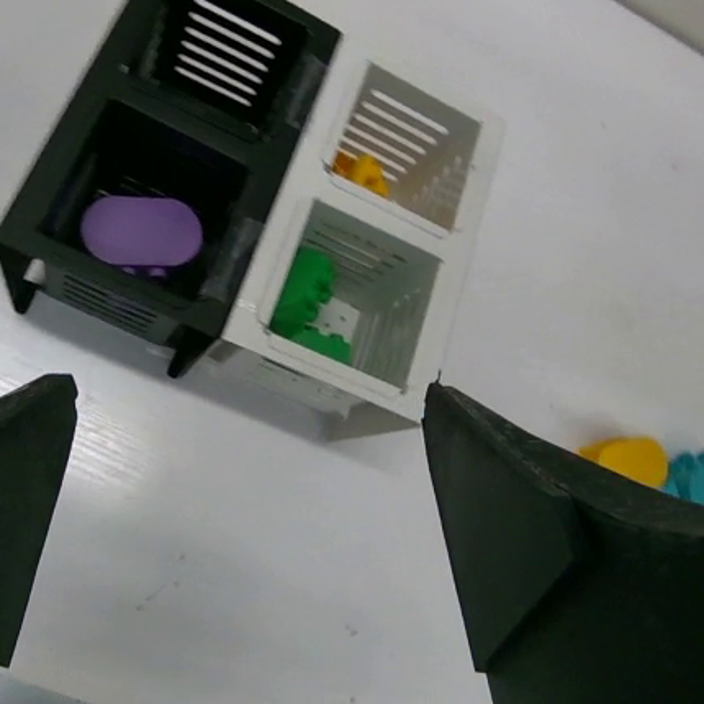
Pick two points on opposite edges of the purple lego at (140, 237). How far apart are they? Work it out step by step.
True size ≈ 3.9 cm
Opposite edges: (139, 267), (143, 196)
Size in pixels = √((143 − 139)² + (267 − 196)²) = 71 px
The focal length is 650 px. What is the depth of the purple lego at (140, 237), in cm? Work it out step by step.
Depth = focal length × true size / size in pixels = 650 × 3.9 / 71 = 35.7 cm
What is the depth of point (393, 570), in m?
0.420
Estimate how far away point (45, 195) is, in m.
0.278
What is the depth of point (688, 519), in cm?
7.0
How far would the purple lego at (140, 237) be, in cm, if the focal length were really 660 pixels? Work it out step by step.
Depth = focal length × true size / size in pixels = 660 × 3.9 / 71 = 36.3 cm
